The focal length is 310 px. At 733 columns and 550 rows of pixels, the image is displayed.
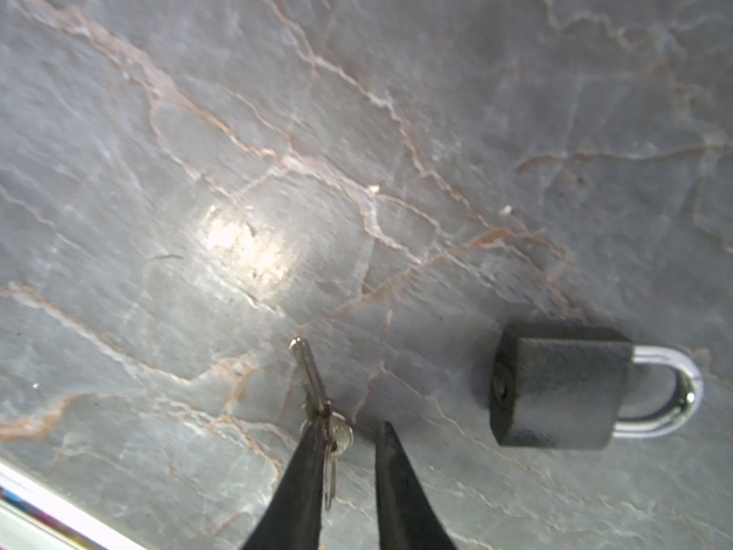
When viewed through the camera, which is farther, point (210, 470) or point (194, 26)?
point (210, 470)

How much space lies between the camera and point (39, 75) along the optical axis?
6.9 centimetres

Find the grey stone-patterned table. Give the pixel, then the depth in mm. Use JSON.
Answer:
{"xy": [188, 143], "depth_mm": 74}

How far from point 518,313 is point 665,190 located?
4.4 cm

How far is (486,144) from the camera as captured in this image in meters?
0.076

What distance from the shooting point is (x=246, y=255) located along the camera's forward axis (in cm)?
8.3

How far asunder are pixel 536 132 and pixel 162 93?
90 millimetres

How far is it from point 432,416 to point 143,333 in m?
0.091

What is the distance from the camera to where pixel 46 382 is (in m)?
0.094

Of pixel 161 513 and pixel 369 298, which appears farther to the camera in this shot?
pixel 161 513

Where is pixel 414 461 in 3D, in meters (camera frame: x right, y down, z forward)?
(0.015, 0.057, 0.104)

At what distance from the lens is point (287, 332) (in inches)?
3.53

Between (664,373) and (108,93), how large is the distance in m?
0.165

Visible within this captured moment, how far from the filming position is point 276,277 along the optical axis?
0.085 meters

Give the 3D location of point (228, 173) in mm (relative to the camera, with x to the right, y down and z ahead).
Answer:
(-36, -24, 76)

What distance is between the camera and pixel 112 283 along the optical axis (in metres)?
0.085

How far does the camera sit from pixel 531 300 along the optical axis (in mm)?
88
